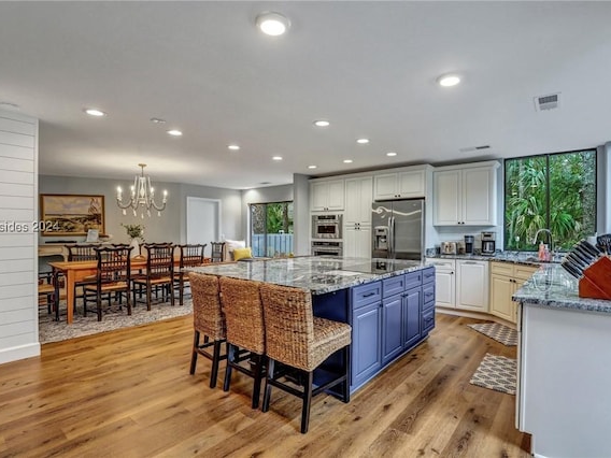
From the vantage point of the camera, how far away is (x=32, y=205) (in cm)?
346

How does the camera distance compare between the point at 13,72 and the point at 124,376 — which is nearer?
the point at 13,72

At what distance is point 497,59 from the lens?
204cm

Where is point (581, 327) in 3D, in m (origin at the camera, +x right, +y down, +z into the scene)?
(1.49, 0.53, 1.74)

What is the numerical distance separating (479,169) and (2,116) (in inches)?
223

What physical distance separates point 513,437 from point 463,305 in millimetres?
2957

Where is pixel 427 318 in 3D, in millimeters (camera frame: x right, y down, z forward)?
(1392, 1020, 3744)

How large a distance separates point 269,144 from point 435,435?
140 inches

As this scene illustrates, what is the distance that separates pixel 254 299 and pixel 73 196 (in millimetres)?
7049

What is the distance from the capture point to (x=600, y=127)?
3.38m

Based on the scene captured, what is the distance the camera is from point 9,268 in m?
3.33

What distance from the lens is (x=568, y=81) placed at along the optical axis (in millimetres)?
2309

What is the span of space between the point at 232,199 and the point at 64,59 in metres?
7.49

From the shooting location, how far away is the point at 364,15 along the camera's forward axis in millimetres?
1657

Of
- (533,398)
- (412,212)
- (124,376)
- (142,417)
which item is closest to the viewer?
(533,398)

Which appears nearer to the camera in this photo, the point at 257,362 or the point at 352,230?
the point at 257,362

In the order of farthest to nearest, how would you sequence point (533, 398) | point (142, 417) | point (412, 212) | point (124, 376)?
1. point (412, 212)
2. point (124, 376)
3. point (142, 417)
4. point (533, 398)

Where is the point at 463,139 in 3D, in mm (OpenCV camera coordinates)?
(1907, -1086, 3958)

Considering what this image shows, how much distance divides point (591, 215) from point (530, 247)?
852 millimetres

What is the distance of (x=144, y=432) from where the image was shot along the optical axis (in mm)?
2163

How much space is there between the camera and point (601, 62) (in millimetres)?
2043

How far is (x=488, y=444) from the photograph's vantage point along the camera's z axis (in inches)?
77.4

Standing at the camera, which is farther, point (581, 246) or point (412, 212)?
point (412, 212)
